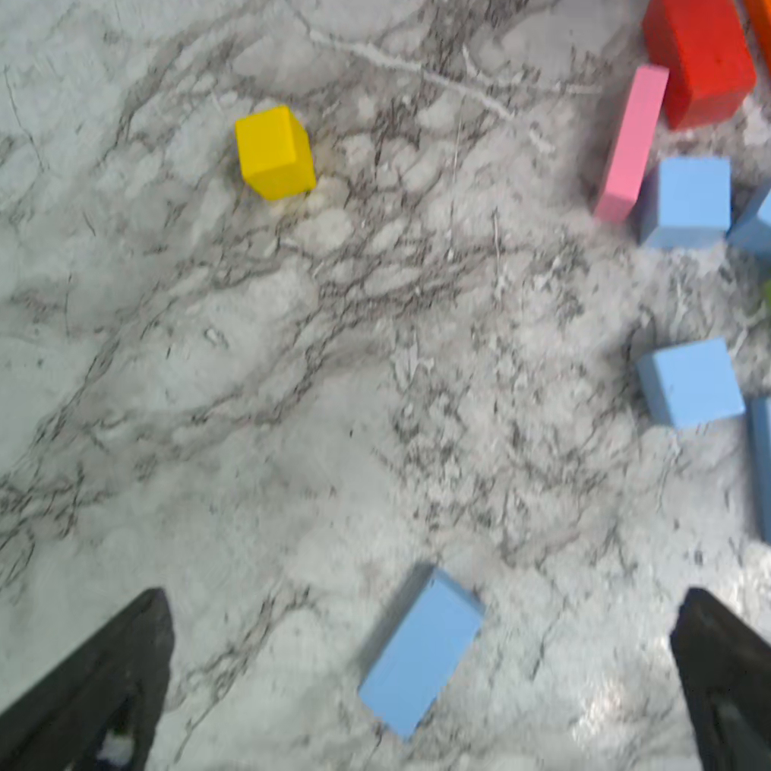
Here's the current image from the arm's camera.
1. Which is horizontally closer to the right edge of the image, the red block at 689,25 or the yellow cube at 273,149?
The red block
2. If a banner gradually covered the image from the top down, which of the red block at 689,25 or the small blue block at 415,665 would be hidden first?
The red block
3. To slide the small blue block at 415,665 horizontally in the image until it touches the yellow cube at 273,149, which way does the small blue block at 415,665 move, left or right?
Left
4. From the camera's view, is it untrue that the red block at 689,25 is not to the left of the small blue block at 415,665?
No
